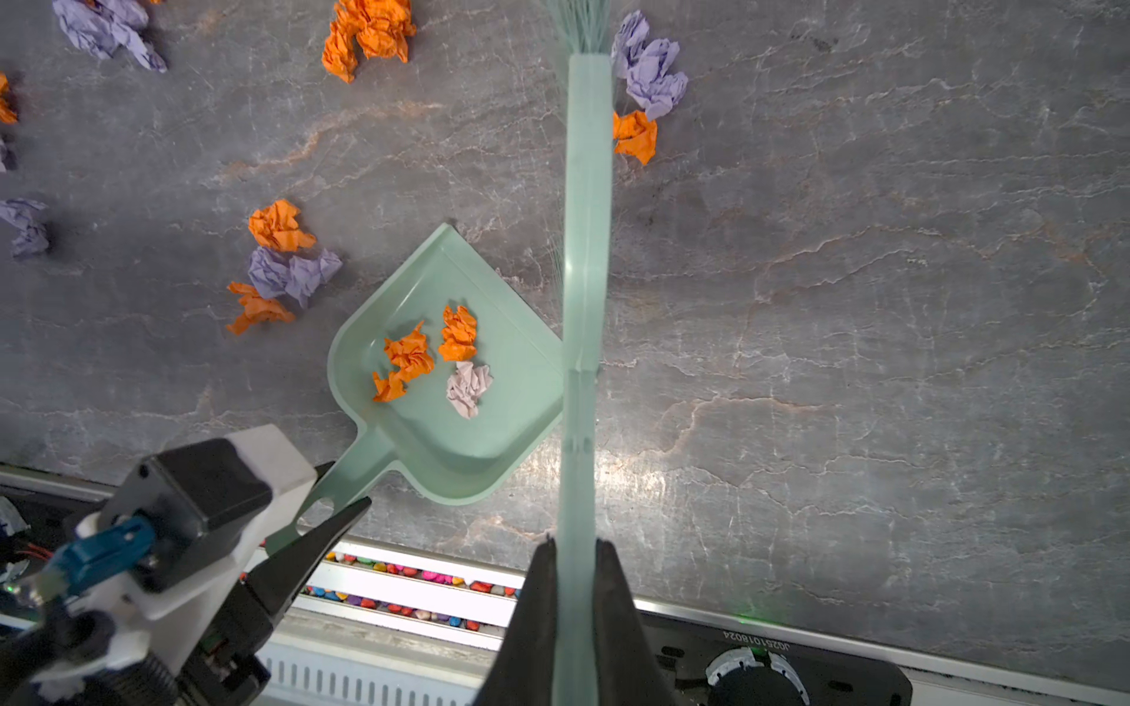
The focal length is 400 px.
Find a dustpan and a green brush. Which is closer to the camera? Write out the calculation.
Dustpan: at (453, 454), depth ≈ 28.6 cm
Green brush: at (586, 266), depth ≈ 8.6 cm
Comparison: 8.6 < 28.6
Closer: green brush
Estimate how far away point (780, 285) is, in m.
0.257
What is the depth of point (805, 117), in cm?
24.9
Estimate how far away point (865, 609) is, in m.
0.265
